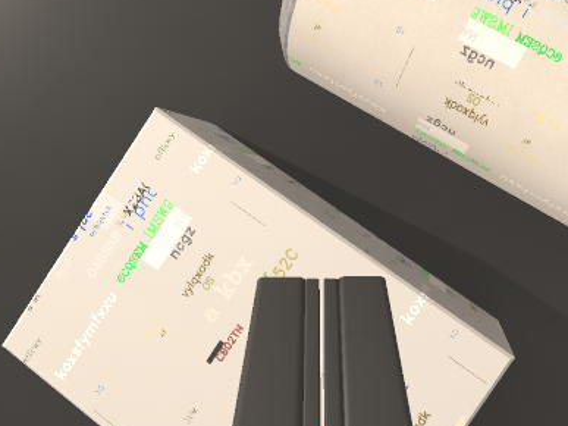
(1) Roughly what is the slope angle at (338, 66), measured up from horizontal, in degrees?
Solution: 59 degrees
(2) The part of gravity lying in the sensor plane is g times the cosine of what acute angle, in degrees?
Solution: 77 degrees
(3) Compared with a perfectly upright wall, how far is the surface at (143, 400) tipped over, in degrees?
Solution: 90 degrees
